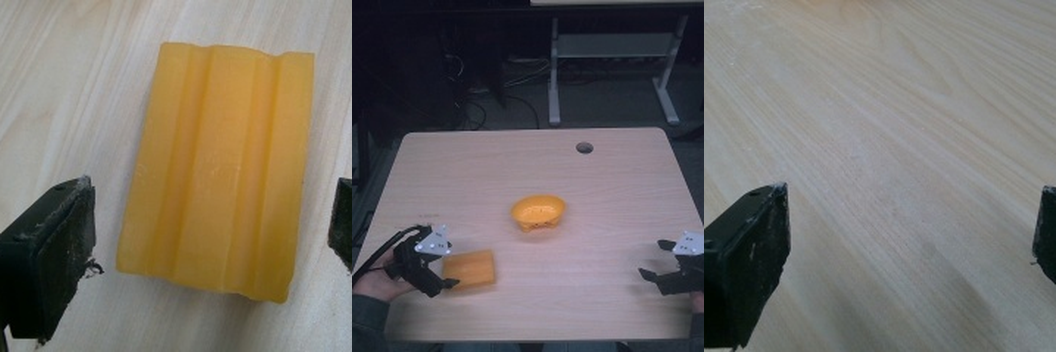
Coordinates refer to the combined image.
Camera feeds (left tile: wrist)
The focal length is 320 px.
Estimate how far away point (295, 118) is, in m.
0.132
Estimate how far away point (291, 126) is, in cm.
13.2
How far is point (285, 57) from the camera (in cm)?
14.0
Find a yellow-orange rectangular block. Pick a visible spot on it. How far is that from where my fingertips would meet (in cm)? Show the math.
Where the fingertips would meet: pixel (212, 197), depth ≈ 11.4 cm
Yellow-orange rectangular block: pixel (219, 169), depth ≈ 13.2 cm
Ahead = object depth - fingertip depth = 13.2 - 11.4 = 1.8 cm
Right of the fingertips ≈ 0.5 cm
Down from the fingertips ≈ -1.0 cm
Straight-line distance = sqrt(ahead^2 + right^2 + down^2) = sqrt(1.8^2 + 0.5^2 + (-1.0)^2) = 2.1 cm
